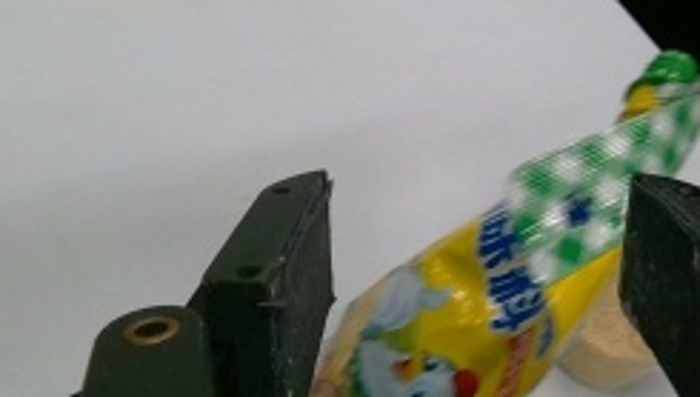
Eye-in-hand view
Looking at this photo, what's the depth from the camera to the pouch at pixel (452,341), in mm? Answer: 204 mm.
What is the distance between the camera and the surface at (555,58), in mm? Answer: 529 mm.
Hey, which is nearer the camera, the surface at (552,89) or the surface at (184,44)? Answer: The surface at (184,44).
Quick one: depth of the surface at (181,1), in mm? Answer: 385 mm.
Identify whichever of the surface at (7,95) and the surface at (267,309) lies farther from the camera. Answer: The surface at (7,95).
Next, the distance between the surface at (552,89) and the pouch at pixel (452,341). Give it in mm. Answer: 353 mm.
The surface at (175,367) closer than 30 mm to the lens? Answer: No.
